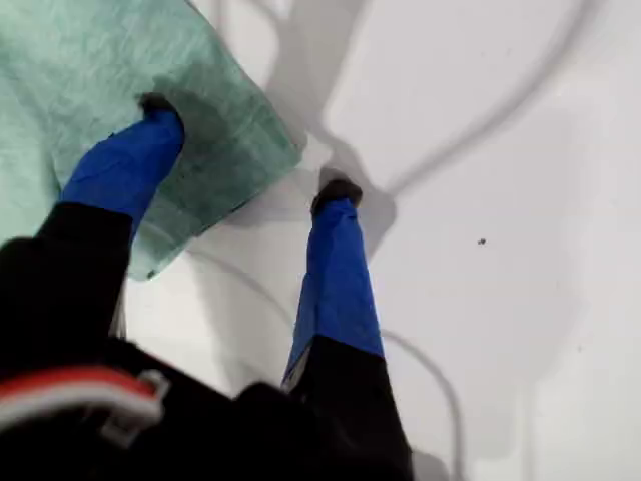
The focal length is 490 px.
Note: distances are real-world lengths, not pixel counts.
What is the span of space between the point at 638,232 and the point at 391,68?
0.112 metres

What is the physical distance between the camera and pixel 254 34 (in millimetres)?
199

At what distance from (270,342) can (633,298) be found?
16.9 centimetres

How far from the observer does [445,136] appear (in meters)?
0.194

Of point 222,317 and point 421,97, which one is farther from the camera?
point 222,317

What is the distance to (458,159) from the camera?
196 millimetres

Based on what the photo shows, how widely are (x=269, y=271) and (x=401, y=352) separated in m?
0.077

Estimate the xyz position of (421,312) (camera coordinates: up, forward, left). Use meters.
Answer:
(-0.033, 0.229, -0.048)

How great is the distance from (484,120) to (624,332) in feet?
0.346

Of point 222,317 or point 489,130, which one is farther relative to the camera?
point 222,317

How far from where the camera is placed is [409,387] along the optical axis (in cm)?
24.8

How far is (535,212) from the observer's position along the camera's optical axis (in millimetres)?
195

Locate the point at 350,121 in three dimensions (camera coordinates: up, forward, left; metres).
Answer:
(0.049, 0.203, -0.013)

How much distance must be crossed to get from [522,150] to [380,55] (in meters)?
0.065

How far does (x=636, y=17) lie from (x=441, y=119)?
2.71 inches

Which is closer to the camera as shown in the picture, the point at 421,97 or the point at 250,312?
the point at 421,97

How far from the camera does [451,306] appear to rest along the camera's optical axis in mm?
223

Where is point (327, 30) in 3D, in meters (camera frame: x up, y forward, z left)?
(0.081, 0.190, -0.004)

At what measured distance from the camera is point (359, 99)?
198mm

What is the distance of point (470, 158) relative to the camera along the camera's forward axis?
0.194m

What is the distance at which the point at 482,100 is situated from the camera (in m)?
0.185
